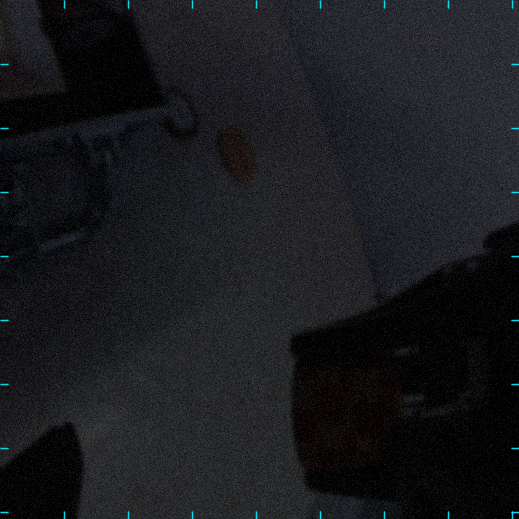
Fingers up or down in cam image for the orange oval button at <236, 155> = up
